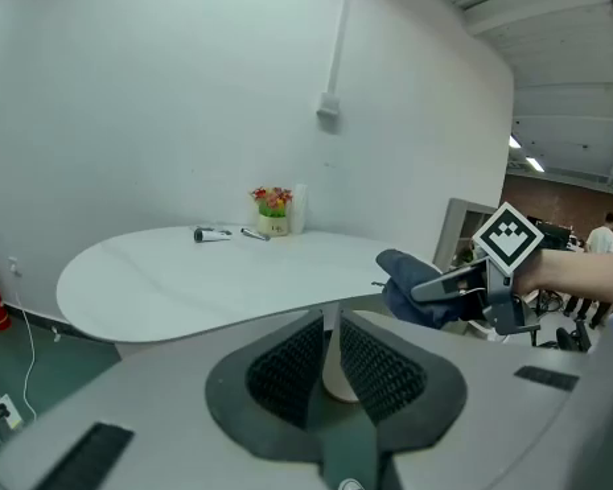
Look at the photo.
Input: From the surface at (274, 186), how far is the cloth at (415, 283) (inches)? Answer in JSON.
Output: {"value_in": 27.9}
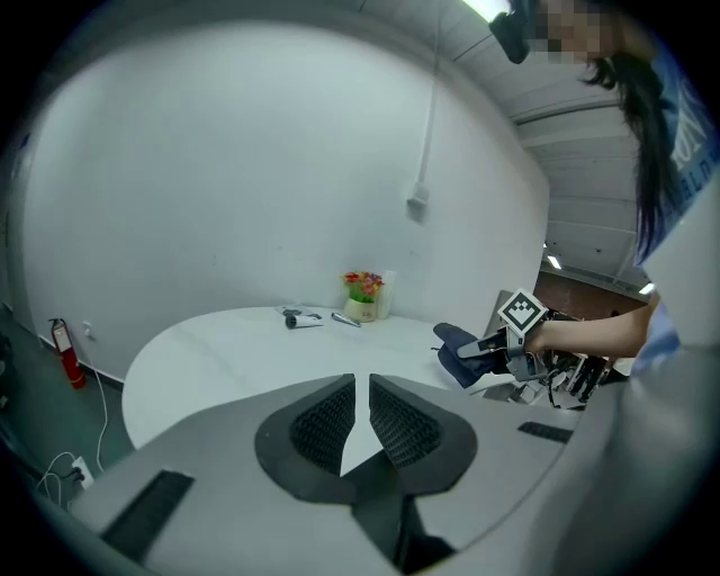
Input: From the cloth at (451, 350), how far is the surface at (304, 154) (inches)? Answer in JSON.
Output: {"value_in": 31.3}
